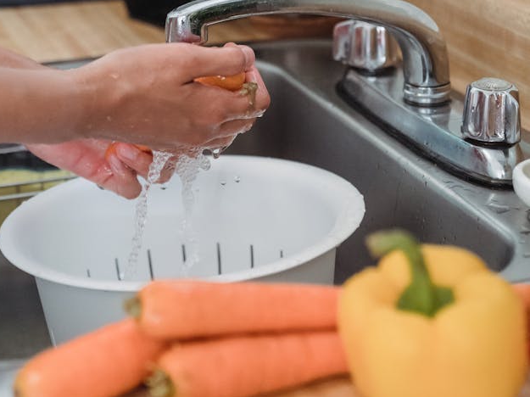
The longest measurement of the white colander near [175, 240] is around 0.28 m.
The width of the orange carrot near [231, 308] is 0.03 m.
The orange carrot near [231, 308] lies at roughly 1.15 m from the camera.
